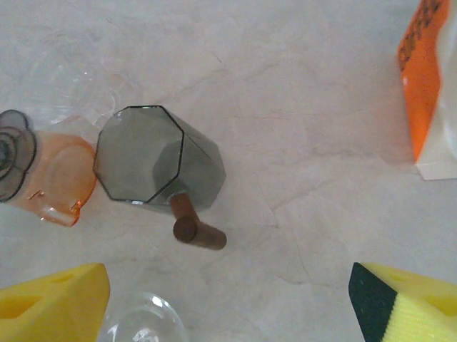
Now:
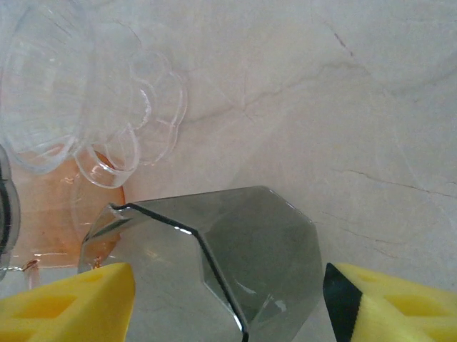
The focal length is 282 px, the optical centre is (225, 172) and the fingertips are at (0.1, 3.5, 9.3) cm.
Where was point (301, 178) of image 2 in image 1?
[208, 125]
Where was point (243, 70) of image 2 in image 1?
[172, 78]
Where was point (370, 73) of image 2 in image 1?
[233, 72]
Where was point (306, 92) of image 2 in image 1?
[206, 84]
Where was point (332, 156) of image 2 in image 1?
[221, 111]
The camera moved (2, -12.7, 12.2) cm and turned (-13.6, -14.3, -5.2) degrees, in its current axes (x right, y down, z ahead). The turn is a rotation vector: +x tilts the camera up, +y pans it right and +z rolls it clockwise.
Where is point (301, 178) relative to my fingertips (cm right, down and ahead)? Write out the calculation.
In image 1: (208, 125)
Lens distortion: small
Corrected for the turn = (208, 125) rotated by (13.6, 14.3, 5.2) degrees = (289, 52)
Disparity in y = 52 - 178 = -126 px
Pixels from centre = 52 - 172 = -120 px
Depth = (focal length * move down - pixels from centre * move ahead) / disparity = (282 * (-12.7) - (-120) * 12.2) / (-126) = (-3581.4 - (-1464)) / (-126) = -2117.4 / (-126) = 16.8 cm
Right of the camera = (x - centre x) * depth / focal length = (301 - 225) * 16.8 / 282 = 4.5 cm
Down from the camera = (y - centre y) * depth / focal length = (178 - 172) * 16.8 / 282 = 0.4 cm
From the fingertips = (right, down, depth) - fingertips = (4.5, 0.4, 16.8) - (0.1, 3.5, 9.3) = (4.4, -3.1, 7.5) cm
If I closed now, would that point be between the fingertips? no
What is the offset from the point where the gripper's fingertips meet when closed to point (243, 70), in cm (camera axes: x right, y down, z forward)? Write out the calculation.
In image 1: (172, 78)
Lens distortion: small
Corrected for the turn = (172, 78) rotated by (13.6, 14.3, 5.2) degrees = (254, -5)
Disparity in y = -5 - 70 = -75 px
Pixels from centre = -5 - 172 = -177 px
Depth = (focal length * move down - pixels from centre * move ahead) / disparity = (282 * (-12.7) - (-177) * 12.2) / (-75) = (-3581.4 - (-2159.4)) / (-75) = -1422 / (-75) = 19.0 cm
Right of the camera = (x - centre x) * depth / focal length = (243 - 225) * 19.0 / 282 = 1.2 cm
Down from the camera = (y - centre y) * depth / focal length = (70 - 172) * 19.0 / 282 = -6.9 cm
From the fingertips = (right, down, depth) - fingertips = (1.2, -6.9, 19.0) - (0.1, 3.5, 9.3) = (1.1, -10.4, 9.7) cm
If I closed now, would that point be between the fingertips? no
